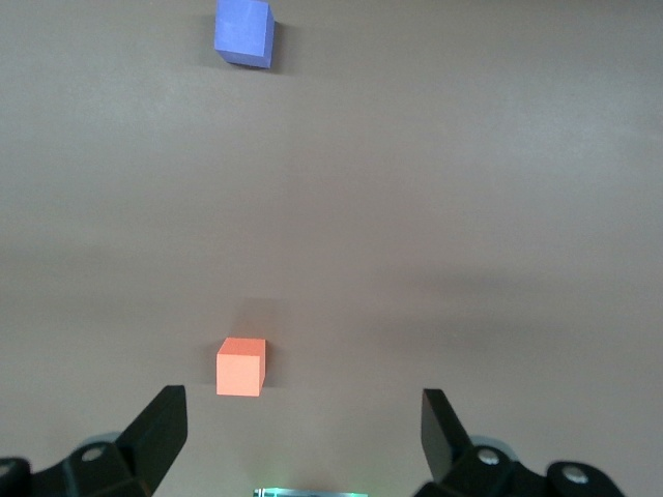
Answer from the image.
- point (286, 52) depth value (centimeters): 53.3
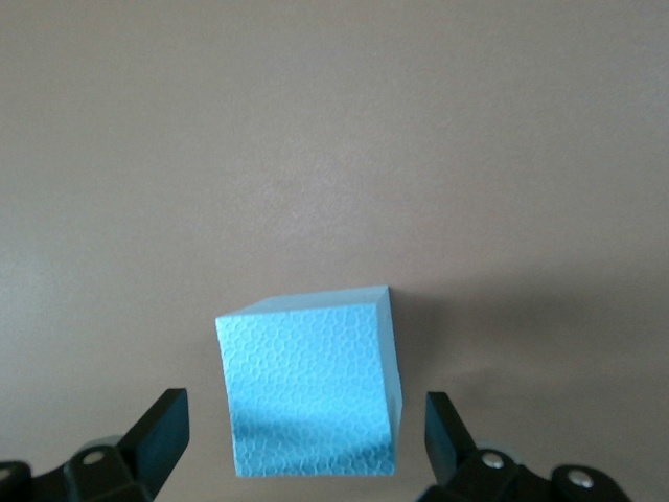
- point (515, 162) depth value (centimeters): 18.5
